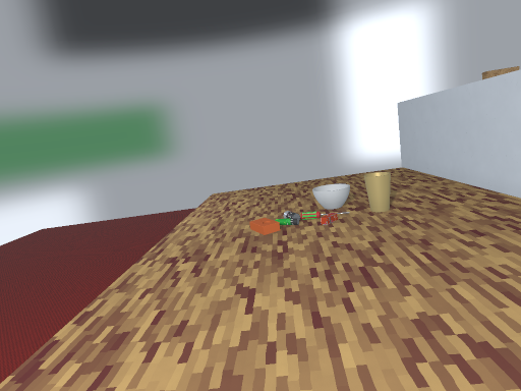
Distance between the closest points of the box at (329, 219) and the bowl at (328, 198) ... 8.9 cm
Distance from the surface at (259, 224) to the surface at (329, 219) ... 18.3 cm
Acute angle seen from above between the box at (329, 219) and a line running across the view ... 45 deg
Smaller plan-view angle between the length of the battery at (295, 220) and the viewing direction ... 63 deg
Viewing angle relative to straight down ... 80 deg
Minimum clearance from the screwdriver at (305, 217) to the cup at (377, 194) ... 6.6 cm
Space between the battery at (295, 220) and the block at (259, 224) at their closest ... 1.3 cm
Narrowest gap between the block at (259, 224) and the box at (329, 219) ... 11.0 cm
